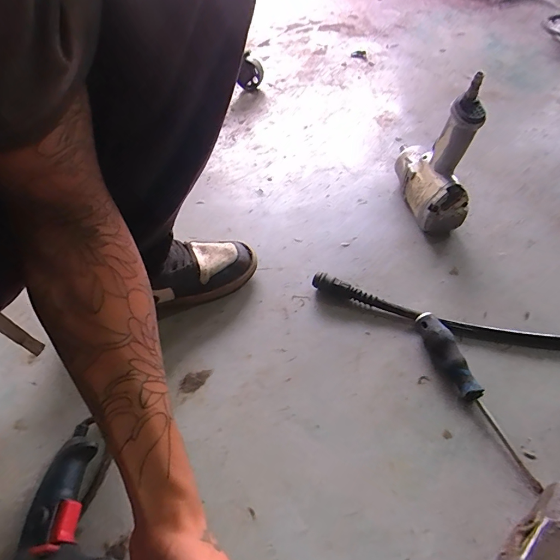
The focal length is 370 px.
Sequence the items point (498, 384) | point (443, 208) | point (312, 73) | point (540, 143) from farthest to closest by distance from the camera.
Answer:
point (312, 73) → point (540, 143) → point (443, 208) → point (498, 384)

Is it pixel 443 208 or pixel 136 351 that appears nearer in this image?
pixel 136 351

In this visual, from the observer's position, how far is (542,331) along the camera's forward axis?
1.543 ft

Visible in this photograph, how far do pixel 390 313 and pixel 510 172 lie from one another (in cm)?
44.3

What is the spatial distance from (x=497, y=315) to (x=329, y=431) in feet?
0.879

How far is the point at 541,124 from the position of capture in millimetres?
772

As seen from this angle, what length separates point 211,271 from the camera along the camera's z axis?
1.736 ft

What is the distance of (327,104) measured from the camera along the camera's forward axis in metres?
0.886

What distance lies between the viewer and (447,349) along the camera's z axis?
17.28 inches

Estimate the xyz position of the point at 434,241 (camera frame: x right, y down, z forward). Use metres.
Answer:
(0.247, -0.061, 0.596)

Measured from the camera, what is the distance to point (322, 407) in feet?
1.450

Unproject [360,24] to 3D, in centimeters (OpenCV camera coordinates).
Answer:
(24.3, -77.4, 113.7)

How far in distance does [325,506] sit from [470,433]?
0.176 m

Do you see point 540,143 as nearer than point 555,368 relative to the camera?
No

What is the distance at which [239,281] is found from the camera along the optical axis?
548 mm

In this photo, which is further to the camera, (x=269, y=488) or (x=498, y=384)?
(x=498, y=384)

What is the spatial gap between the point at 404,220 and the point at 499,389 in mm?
299

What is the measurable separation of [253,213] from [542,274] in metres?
0.456

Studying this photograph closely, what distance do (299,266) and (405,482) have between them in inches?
12.42

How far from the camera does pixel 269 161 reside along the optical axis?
2.464 ft

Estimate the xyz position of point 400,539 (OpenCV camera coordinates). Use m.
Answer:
(0.115, 0.247, 0.354)

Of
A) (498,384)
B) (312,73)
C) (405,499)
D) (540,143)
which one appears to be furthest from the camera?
(312,73)

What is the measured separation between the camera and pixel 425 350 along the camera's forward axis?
0.467 meters
